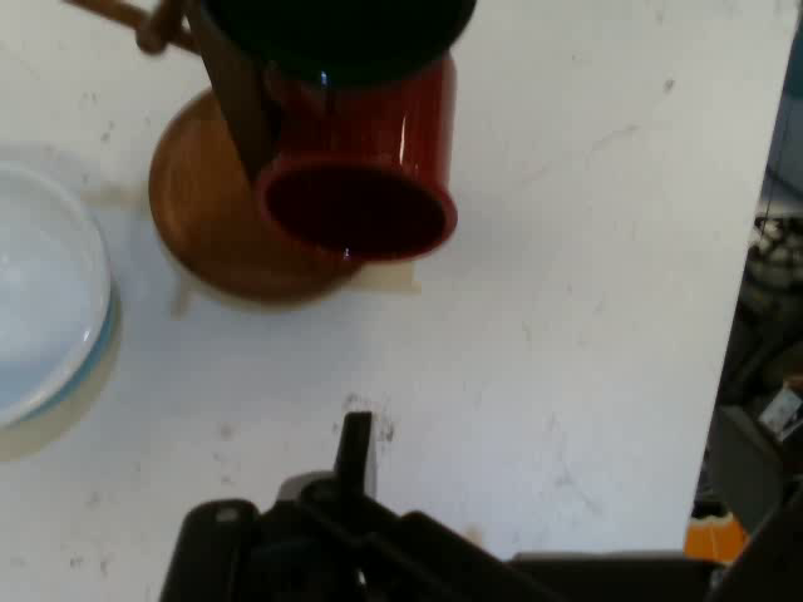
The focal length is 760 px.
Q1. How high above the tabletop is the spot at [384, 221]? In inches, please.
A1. 1.8

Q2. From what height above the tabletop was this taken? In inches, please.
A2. 16.5

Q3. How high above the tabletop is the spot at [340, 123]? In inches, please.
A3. 5.0

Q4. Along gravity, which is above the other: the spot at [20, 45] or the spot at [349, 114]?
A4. spot at [349, 114]

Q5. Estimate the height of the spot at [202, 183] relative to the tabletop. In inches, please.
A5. 0.6

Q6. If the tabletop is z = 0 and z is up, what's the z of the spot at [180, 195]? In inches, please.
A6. 0.7

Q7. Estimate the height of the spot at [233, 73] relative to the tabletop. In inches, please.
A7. 5.5

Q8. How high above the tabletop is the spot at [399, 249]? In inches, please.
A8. 1.7

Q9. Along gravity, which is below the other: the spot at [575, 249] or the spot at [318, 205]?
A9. spot at [575, 249]

